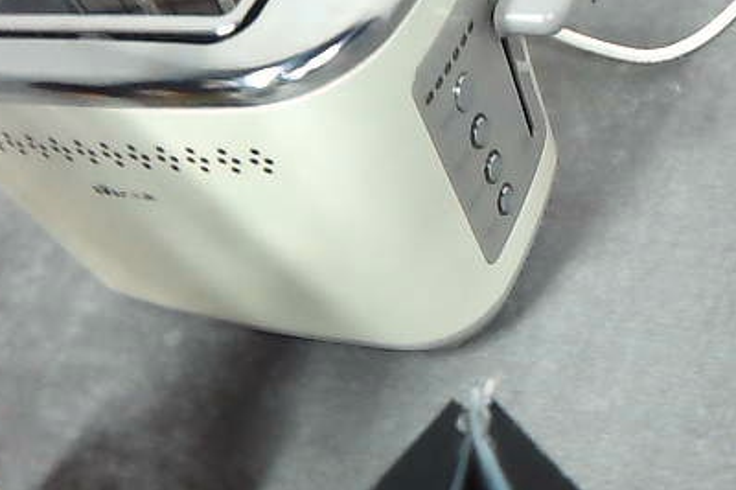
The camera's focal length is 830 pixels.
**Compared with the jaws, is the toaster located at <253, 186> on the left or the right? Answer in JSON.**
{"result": "left"}

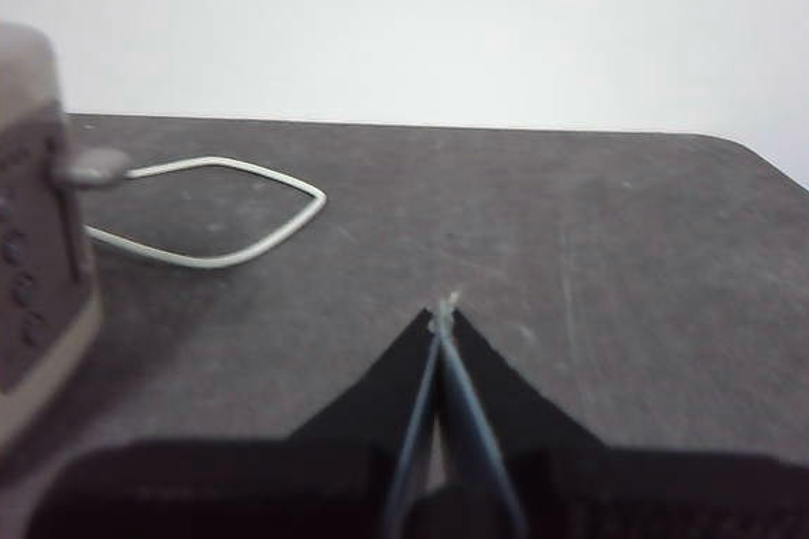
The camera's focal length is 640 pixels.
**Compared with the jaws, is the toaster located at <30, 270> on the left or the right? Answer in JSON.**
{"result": "left"}

